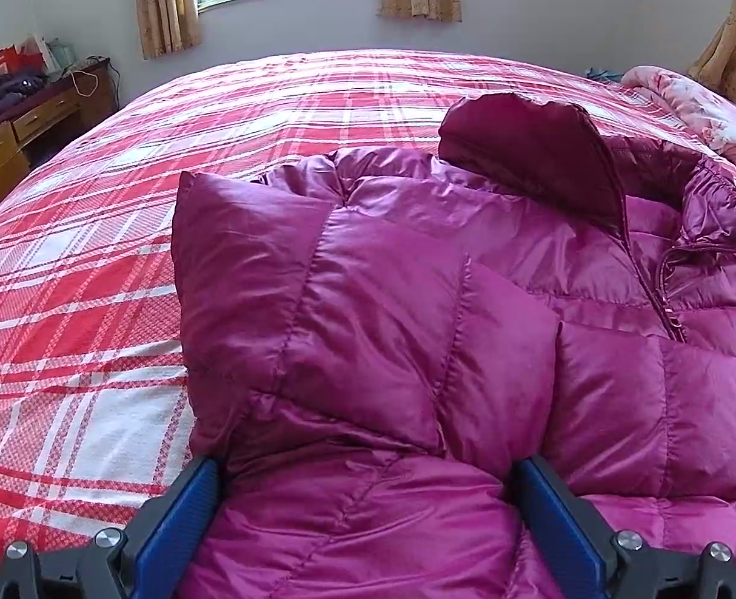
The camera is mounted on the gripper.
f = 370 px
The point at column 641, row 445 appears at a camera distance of 93 millimetres.
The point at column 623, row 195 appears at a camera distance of 161 millimetres.
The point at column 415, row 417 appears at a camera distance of 96 millimetres.
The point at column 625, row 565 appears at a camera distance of 49 millimetres.
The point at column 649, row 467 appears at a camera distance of 89 millimetres.
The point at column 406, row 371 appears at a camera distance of 102 millimetres.
